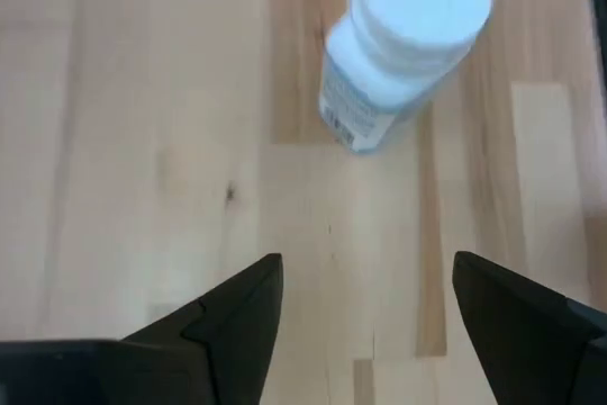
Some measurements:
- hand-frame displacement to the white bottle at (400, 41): 0.8 cm right / 6.4 cm up / 1.3 cm forward
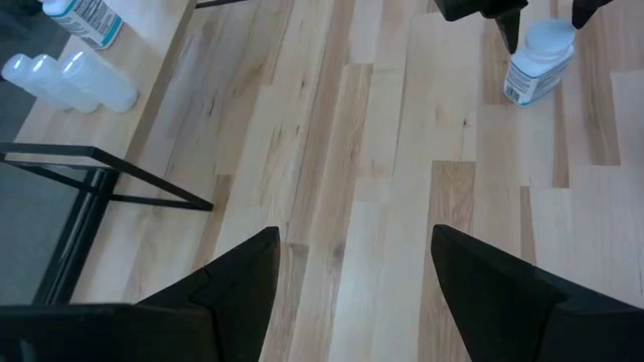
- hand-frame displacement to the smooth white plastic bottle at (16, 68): 33.2 cm left / 5.4 cm up / 25.9 cm forward
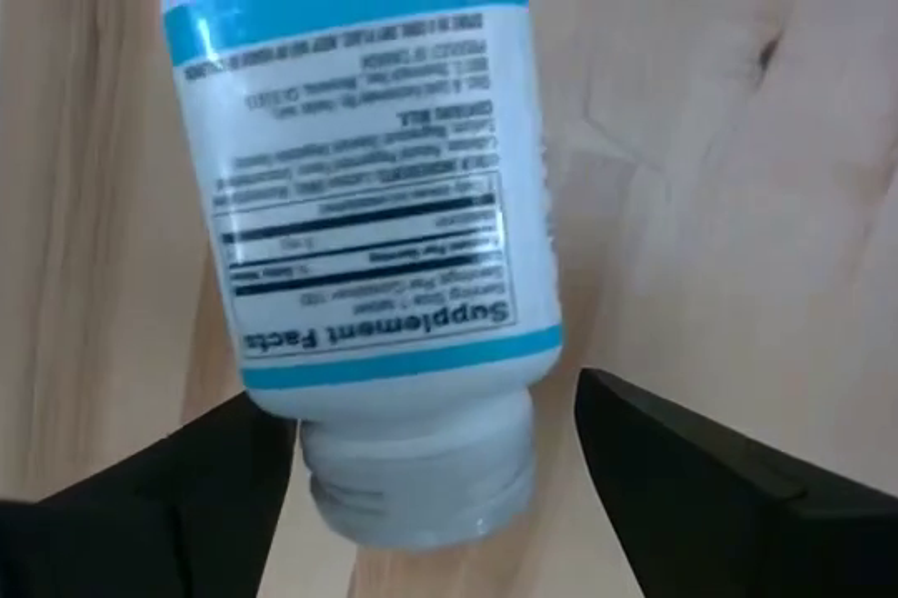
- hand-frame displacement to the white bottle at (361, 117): 1.4 cm left / 5.4 cm up / 2.8 cm back
